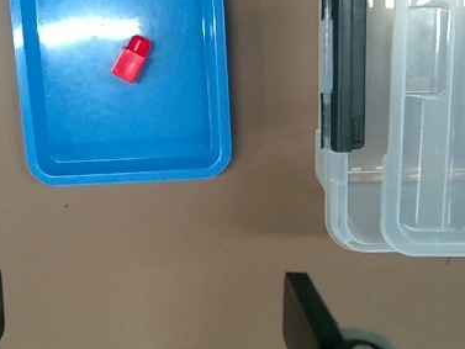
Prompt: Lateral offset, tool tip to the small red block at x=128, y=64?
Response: left by 44 millimetres

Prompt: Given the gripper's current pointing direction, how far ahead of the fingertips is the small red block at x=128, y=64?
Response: 434 millimetres

